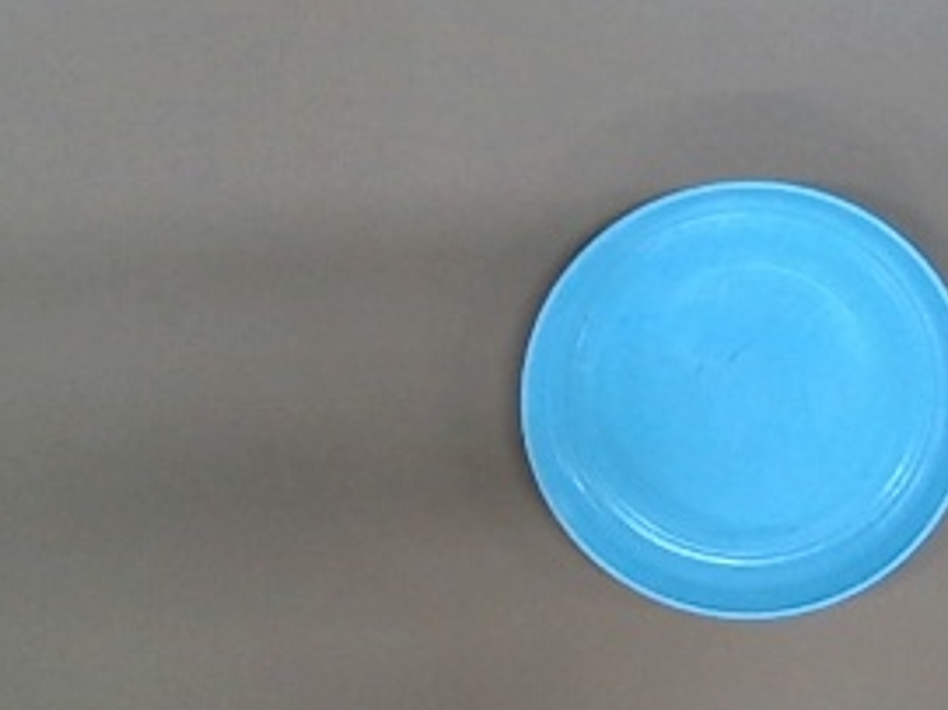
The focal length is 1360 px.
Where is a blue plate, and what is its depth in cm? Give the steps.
Pixel: (750, 393)
Endpoints: (748, 183), (748, 617)
Span in pixels = 617 - 183 = 434 px
True span ≈ 19.5 cm
Depth = focal length * true span / span in pixels = 1360 * 19.5 / 434 = 61.1 cm
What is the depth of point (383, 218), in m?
0.60
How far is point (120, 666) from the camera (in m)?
0.65
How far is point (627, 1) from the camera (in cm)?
57.3
